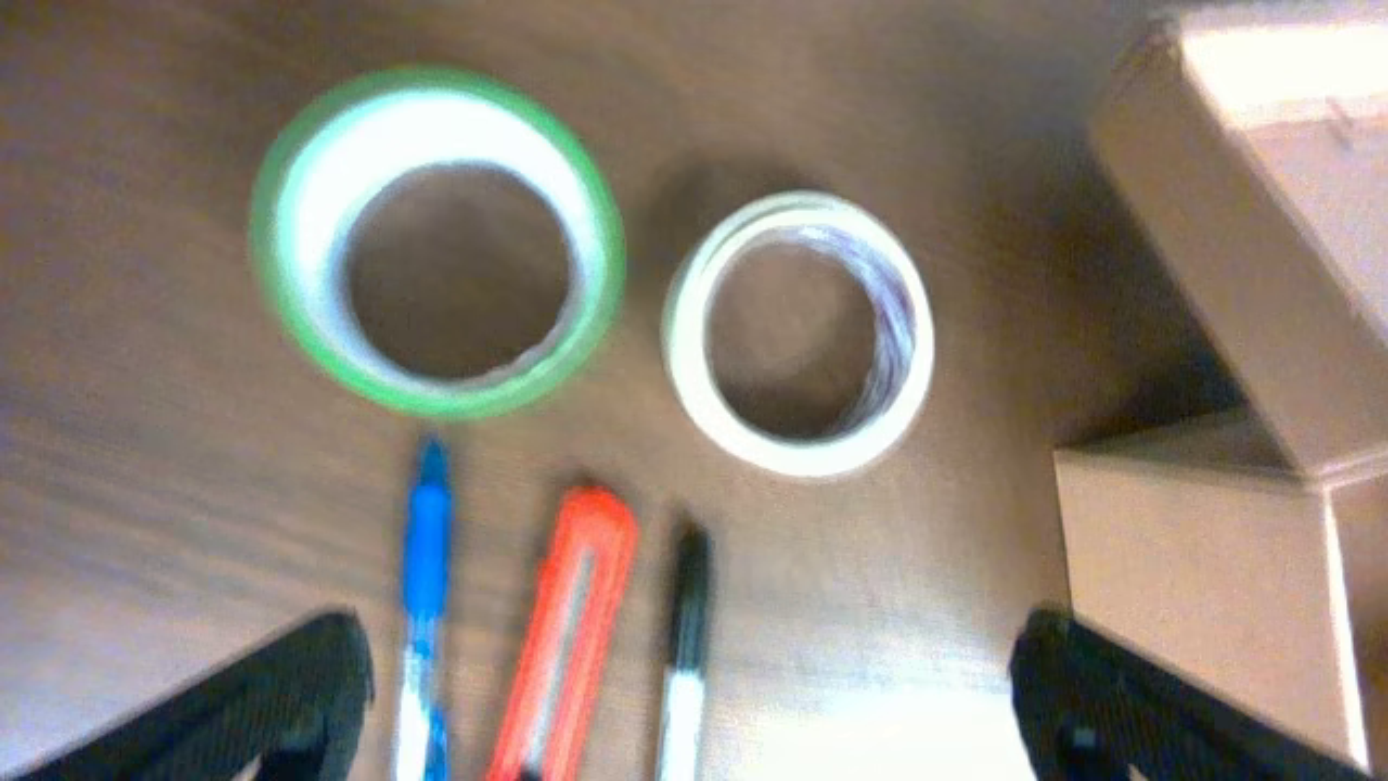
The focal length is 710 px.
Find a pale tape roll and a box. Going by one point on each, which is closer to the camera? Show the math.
Pale tape roll: pixel (812, 220), depth ≈ 24.9 cm
Box: pixel (1241, 220), depth ≈ 19.9 cm
Compare the depths: 19.9 < 24.9
Answer: box
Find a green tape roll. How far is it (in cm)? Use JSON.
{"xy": [406, 120], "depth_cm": 20.0}
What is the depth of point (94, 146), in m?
0.211
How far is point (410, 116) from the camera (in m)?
0.197
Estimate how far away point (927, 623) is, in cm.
27.9
